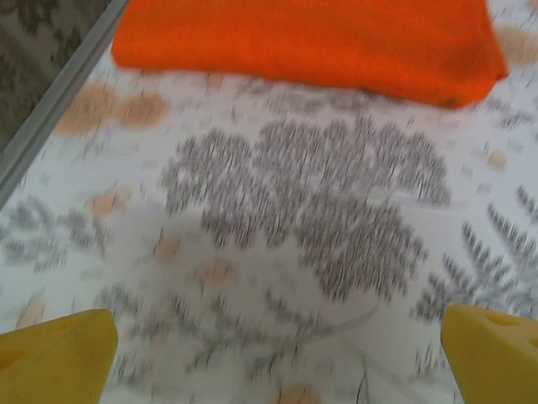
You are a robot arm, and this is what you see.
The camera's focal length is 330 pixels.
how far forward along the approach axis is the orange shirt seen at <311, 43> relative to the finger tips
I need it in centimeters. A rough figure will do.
~14 centimeters
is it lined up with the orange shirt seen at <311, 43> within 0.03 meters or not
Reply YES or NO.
NO
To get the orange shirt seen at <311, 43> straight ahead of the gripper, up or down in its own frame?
up
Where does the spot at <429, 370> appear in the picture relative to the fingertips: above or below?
below
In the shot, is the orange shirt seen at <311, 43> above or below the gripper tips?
above
